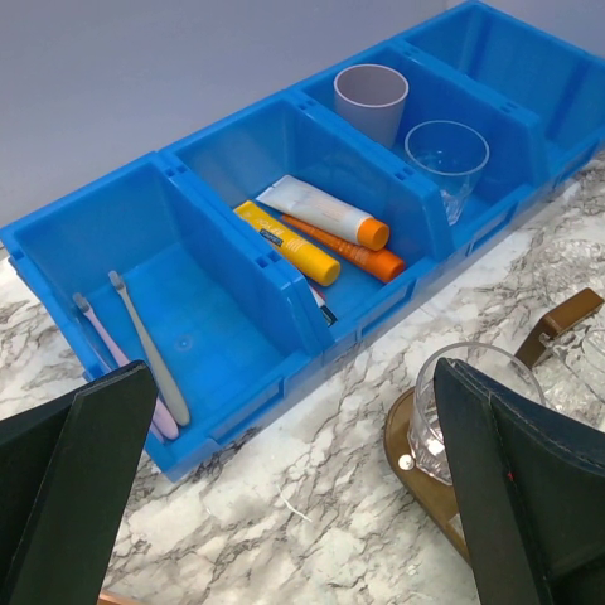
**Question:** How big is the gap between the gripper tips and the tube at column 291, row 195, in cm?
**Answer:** roughly 41.7 cm

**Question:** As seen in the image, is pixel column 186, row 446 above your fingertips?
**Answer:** no

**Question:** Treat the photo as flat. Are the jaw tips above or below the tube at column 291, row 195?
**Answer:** below

